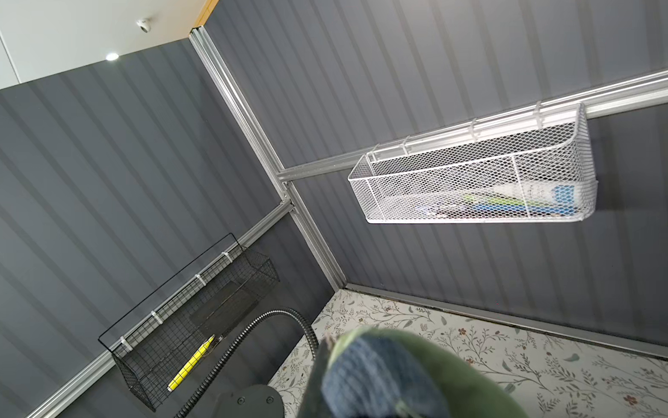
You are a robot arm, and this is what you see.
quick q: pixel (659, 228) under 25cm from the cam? no
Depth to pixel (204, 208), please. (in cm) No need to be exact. 86cm
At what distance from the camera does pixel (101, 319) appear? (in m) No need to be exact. 0.70m
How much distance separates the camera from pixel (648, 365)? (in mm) 493mm
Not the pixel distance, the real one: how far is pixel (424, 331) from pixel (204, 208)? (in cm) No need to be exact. 69cm
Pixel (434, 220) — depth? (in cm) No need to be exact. 52cm
